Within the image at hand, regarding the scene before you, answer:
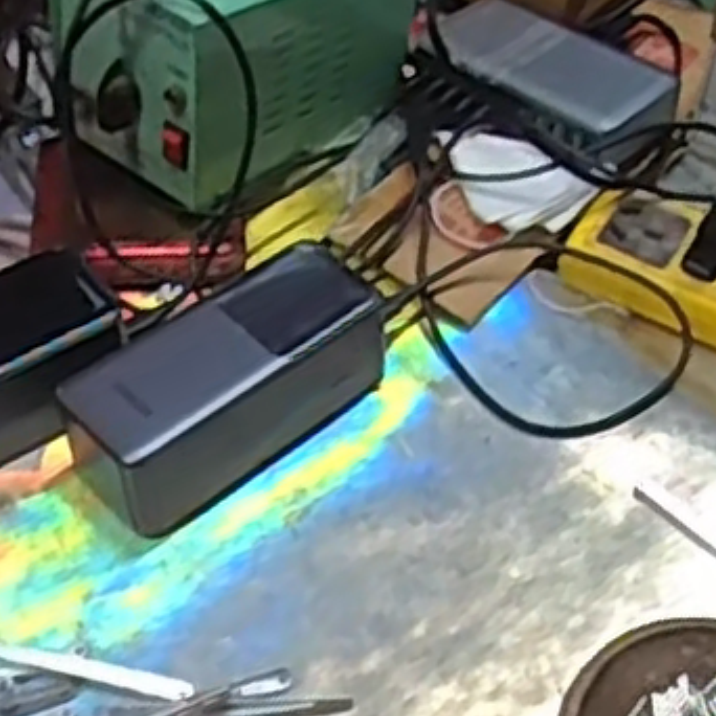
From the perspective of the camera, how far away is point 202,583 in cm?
49.5

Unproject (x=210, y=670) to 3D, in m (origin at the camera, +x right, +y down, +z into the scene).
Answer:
(-0.053, 0.113, 0.469)

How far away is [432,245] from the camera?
0.594 meters

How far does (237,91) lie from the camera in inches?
21.33

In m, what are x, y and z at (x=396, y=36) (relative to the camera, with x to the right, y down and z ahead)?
(0.020, -0.166, 0.664)

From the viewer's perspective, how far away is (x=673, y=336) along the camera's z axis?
57.2 cm

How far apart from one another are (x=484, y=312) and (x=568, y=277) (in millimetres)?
50

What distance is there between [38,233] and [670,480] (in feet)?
0.995

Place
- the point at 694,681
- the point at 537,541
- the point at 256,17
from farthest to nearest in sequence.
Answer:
the point at 256,17, the point at 537,541, the point at 694,681

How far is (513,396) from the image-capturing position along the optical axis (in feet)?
1.798

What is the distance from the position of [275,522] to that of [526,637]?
0.359 ft

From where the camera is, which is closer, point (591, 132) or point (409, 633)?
point (409, 633)

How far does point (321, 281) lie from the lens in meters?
0.530

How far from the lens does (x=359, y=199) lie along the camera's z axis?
61.0 cm

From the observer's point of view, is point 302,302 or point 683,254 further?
point 683,254

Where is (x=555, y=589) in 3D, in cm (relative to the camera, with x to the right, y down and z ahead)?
(7.7, 9.0, 49.3)

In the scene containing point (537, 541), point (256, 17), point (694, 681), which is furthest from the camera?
point (256, 17)

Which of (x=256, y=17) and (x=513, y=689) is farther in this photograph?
(x=256, y=17)

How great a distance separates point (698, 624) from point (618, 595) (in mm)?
35

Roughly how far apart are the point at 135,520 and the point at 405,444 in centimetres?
11.3

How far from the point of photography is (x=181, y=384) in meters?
0.496

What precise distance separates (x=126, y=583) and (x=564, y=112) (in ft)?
1.005

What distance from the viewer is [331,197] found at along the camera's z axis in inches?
24.24
